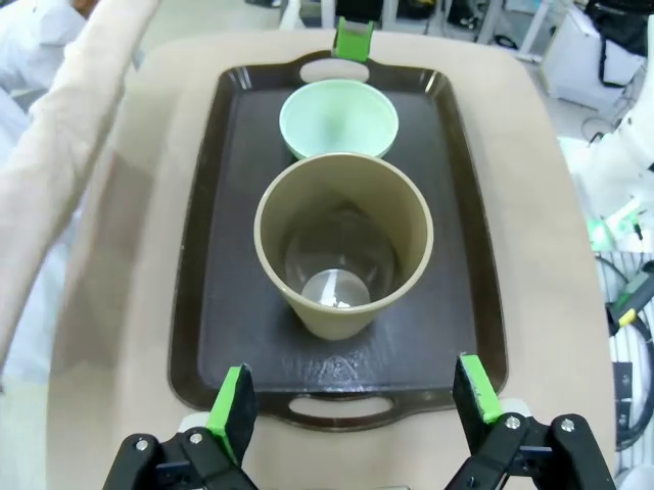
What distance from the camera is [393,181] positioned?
0.200m

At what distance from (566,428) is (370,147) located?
1.028 ft

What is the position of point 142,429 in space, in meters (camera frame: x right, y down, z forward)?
(-0.169, 0.164, 0.285)

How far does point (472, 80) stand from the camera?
1.550 ft

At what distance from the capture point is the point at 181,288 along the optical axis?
0.315 meters

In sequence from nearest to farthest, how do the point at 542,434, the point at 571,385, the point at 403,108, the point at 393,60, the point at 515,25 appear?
the point at 542,434 → the point at 571,385 → the point at 403,108 → the point at 393,60 → the point at 515,25

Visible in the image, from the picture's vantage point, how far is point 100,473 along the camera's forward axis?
0.864 feet

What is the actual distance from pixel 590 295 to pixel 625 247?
0.294 metres

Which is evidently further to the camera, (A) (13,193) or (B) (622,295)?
(B) (622,295)

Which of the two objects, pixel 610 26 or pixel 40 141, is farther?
pixel 610 26

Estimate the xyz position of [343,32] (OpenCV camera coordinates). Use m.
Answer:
(0.012, -0.148, 0.221)

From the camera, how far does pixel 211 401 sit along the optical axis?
286 mm

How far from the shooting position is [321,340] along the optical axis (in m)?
0.320

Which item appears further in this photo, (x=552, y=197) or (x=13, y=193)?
(x=552, y=197)

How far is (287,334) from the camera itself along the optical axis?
0.323 meters

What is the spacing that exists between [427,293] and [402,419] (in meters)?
0.118

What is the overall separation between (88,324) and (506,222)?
45.9cm

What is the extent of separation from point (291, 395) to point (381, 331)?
97 mm

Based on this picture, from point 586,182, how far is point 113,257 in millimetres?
725

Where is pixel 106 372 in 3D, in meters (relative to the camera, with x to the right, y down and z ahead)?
(-0.215, 0.119, 0.306)

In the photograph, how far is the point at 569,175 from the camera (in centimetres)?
40.4

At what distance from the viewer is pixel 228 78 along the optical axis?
428mm

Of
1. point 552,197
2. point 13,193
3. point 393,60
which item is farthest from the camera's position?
point 393,60
